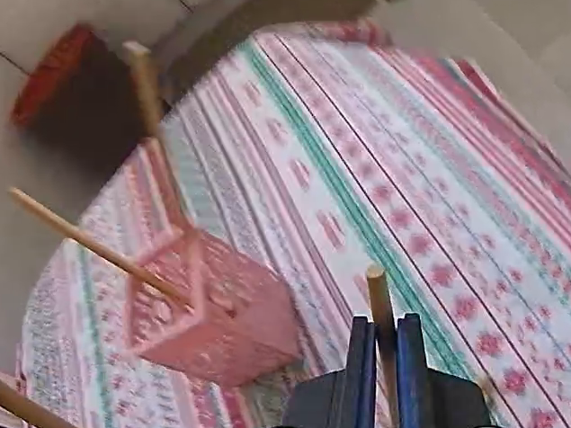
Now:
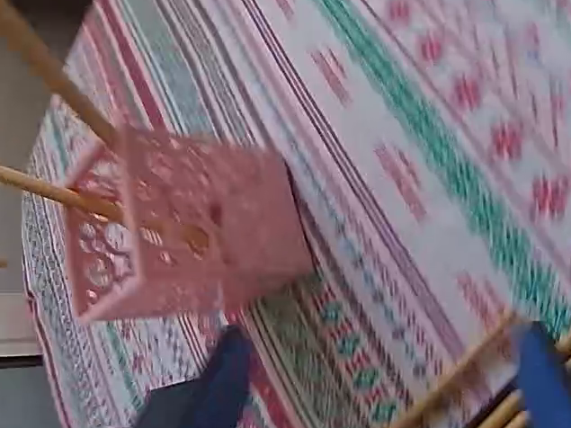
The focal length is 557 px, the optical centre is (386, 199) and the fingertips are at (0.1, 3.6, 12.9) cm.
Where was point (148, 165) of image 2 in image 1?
[208, 256]
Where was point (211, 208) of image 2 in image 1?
[241, 299]
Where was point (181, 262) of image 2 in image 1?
[217, 327]
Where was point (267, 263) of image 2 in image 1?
[270, 344]
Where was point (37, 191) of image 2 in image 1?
[111, 258]
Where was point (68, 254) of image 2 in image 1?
[124, 310]
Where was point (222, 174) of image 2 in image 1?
[250, 280]
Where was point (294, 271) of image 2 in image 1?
[286, 356]
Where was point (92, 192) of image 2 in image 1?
[151, 272]
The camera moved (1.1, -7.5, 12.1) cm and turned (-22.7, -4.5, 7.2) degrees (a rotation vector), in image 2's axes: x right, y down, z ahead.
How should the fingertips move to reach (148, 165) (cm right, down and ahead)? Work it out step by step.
Same point in image 1: (208, 256)
Lens distortion: noticeable, but triangulation still works here
With the camera's turn undone = (208, 256) rotated by (22.7, 4.5, -7.2) degrees = (245, 52)
Parallax in y = 52 − 165 = -113 px
Pixels from centre = 52 − 199 = -147 px
Depth = (focal length × move down − pixels from centre × move ahead) / parallax = (557 × (-7.5) − (-147) × 12.1) / (-113) = (-4177.5 − (-1778.7)) / (-113) = -2398.8 / (-113) = 21.2 cm
Right of the camera ≈ -9.7 cm
Down from the camera ≈ -1.4 cm
From the fingertips = (right, down, depth) − fingertips = (-9.7, -1.4, 21.2) − (0.1, 3.6, 12.9) = (-9.8, -5.0, 8.3) cm
Between the fingers? no
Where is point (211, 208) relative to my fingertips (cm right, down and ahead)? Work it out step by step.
Same point in image 1: (241, 299)
Lens distortion: small
With the camera's turn undone = (241, 299) rotated by (22.7, 4.5, -7.2) degrees = (286, 91)
Parallax in y = 91 − 208 = -117 px
Pixels from centre = 91 − 199 = -108 px
Depth = (focal length × move down − pixels from centre × move ahead) / parallax = (557 × (-7.5) − (-108) × 12.1) / (-117) = (-4177.5 − (-1306.8)) / (-117) = -2870.7 / (-117) = 24.5 cm
Right of the camera ≈ -7.9 cm
Down from the camera ≈ 0.4 cm
From the fingertips = (right, down, depth) − fingertips = (-7.9, 0.4, 24.5) − (0.1, 3.6, 12.9) = (-8.0, -3.2, 11.6) cm
Between the fingers? no
